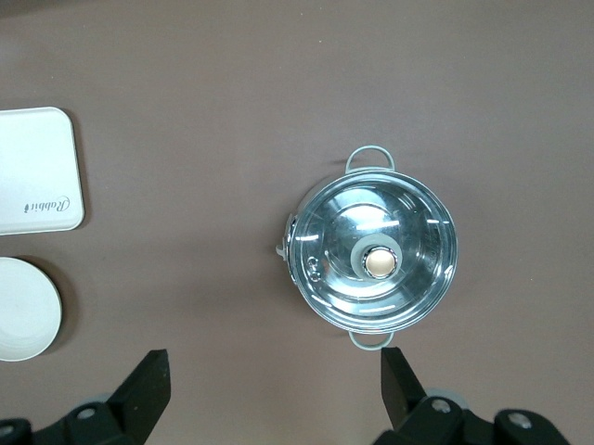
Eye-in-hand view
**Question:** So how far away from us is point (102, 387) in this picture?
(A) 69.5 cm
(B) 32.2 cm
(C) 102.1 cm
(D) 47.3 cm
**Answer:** (A) 69.5 cm

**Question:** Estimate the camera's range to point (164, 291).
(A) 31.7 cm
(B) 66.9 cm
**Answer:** (B) 66.9 cm

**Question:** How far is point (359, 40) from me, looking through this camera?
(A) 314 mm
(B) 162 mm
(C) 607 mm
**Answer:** (C) 607 mm

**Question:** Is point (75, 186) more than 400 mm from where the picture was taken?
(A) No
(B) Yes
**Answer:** (B) Yes

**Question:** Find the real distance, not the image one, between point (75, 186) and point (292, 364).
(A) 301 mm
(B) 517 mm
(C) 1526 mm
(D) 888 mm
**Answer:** (B) 517 mm

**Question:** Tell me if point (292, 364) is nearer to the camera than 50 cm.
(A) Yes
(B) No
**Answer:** (B) No

